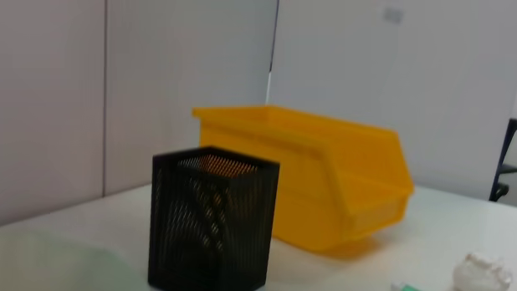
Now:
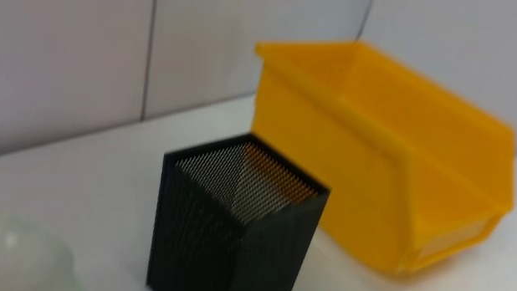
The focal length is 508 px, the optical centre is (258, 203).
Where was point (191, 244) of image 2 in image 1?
[186, 221]
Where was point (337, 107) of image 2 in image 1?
[266, 135]
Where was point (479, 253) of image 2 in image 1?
[402, 238]
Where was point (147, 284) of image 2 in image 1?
[150, 282]
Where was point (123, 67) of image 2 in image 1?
[84, 150]
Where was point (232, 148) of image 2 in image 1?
[198, 160]
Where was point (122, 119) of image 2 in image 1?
[87, 197]
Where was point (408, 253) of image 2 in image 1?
[347, 223]
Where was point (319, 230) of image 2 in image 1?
[275, 239]
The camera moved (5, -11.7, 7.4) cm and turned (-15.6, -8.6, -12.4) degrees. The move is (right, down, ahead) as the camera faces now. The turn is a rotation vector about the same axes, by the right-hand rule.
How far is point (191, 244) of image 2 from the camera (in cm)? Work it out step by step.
Same point in image 1: (186, 221)
Lens distortion: small
With the camera's turn undone = (186, 221) rotated by (15.6, 8.6, 12.4) degrees = (275, 74)
Disparity in y = 74 - 244 = -170 px
Pixels from centre = 74 - 203 = -129 px
Depth = (focal length * move down - pixels from centre * move ahead) / disparity = (508 * (-11.7) - (-129) * 7.4) / (-170) = (-5943.6 - (-954.6)) / (-170) = -4989 / (-170) = 29.3 cm
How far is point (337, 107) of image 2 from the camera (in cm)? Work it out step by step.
Same point in image 1: (266, 135)
Lens distortion: small
With the camera's turn undone = (266, 135) rotated by (15.6, 8.6, 12.4) degrees = (378, -4)
Disparity in y = -4 - 107 = -111 px
Pixels from centre = -4 - 203 = -207 px
Depth = (focal length * move down - pixels from centre * move ahead) / disparity = (508 * (-11.7) - (-207) * 7.4) / (-111) = (-5943.6 - (-1531.8)) / (-111) = -4411.8 / (-111) = 39.7 cm
